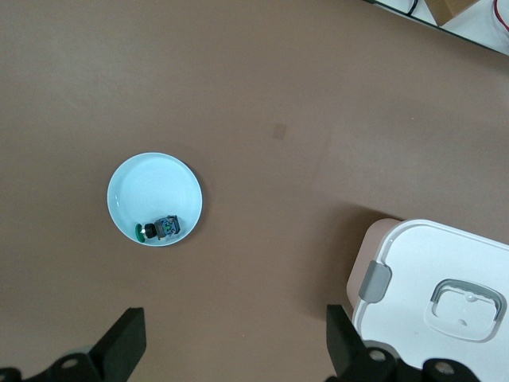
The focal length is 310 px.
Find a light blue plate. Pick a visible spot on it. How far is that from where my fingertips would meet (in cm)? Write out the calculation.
Where the fingertips would meet: at (237, 310), depth: about 16.4 cm
Light blue plate: at (153, 186), depth: about 61.7 cm
Forward = object depth - fingertip depth = 61.7 - 16.4 = 45.3 cm
Right of the fingertips: about -19.8 cm
Down from the fingertips: about -7.8 cm
Distance = sqrt(forward^2 + right^2 + down^2) = sqrt(45.3^2 + (-19.8)^2 + (-7.8)^2) = 50.0 cm
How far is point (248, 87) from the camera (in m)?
0.60
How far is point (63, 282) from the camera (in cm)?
64.2
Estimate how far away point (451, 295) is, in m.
0.50
